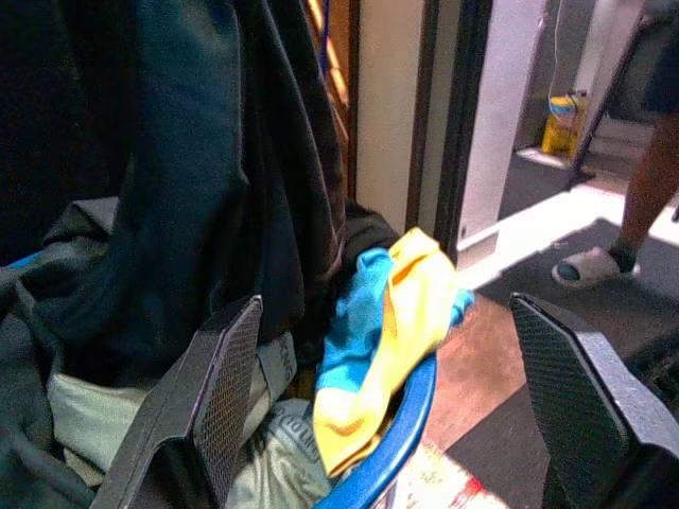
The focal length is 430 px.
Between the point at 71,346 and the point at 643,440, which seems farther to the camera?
the point at 71,346

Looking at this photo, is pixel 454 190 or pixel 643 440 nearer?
pixel 643 440

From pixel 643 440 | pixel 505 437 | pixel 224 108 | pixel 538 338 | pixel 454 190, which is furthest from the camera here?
pixel 454 190

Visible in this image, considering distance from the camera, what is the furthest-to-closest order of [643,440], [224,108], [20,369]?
1. [20,369]
2. [224,108]
3. [643,440]

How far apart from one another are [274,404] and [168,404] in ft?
0.752

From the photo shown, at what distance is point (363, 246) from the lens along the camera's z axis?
306 millimetres

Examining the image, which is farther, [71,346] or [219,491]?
[71,346]

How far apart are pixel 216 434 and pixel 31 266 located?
26.2cm

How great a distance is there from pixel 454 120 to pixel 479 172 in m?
0.185

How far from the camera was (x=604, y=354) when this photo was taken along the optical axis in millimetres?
80

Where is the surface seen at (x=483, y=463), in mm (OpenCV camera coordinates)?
(249, 369, 740)

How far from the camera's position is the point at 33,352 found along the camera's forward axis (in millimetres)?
235

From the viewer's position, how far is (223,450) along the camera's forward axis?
0.080 m

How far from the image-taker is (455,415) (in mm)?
823

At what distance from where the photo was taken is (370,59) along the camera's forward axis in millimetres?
1058

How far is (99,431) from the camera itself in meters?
0.216

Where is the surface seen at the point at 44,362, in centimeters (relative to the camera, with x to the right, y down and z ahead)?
(-16.3, 6.2, 23.8)

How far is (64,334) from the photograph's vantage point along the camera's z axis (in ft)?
0.752

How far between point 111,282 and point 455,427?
747mm

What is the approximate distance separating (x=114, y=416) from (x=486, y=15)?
40.45 inches

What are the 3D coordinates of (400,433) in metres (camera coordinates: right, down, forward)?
(0.028, 0.083, 0.194)

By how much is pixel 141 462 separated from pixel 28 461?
0.183 meters

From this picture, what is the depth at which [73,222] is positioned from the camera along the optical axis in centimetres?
30.8
